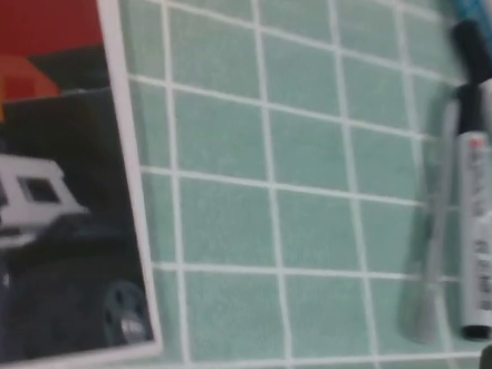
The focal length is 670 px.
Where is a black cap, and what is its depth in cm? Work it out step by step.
Location: (466, 36)
Edge pixels: (461, 21), (485, 81)
Apparent size = √((485 - 461)² + (81 - 21)²) = 65 px
Real size ≈ 3.6 cm
Distance from the camera = focal length · real size / apparent size = 670 · 3.6 / 65 = 37.1 cm
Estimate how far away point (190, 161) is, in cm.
25.9
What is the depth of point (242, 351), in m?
0.251
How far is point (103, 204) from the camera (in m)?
0.236
